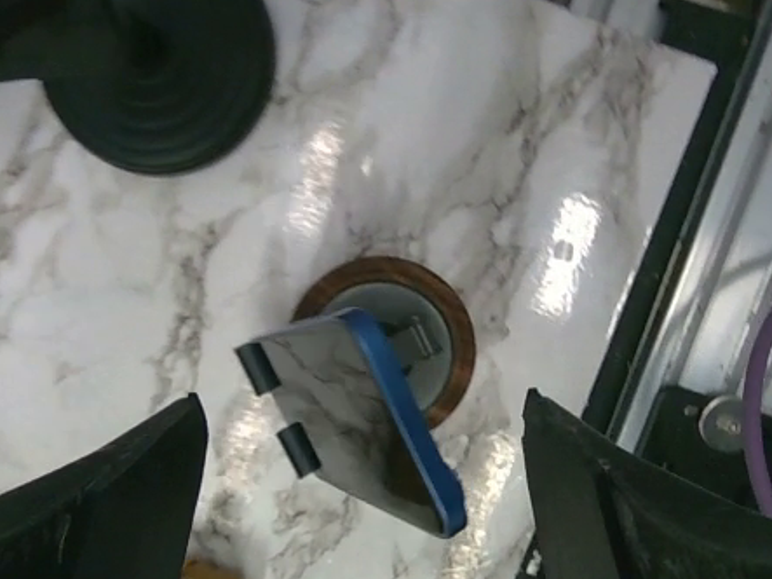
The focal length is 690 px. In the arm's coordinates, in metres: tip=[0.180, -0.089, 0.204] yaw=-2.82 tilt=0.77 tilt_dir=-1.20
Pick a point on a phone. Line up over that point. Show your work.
Phone: pixel (370, 449)
Spot straight below the gripper: (374, 388)
Offset right in the image ≈ -0.004 m
Offset up in the image ≈ -0.026 m
Image right, in the arm's axes = (cos(yaw), sin(yaw)) = (cos(-2.82), sin(-2.82)) = (-0.949, -0.316)
Image up, in the arm's axes = (-sin(yaw), cos(yaw)) = (0.316, -0.949)
Move = offset right * image right + offset up * image up = -0.004 * (-0.949, -0.316) + (-0.026) * (0.316, -0.949) = (-0.004, 0.026) m
Target = tip + move = (0.180, -0.089) + (-0.004, 0.026) = (0.176, -0.063) m
Length of the move = sqrt((-0.004)^2 + 0.026^2) = 0.026 m
Already lined up (within 0.02 m)? 0.026 >= 0.02, so no
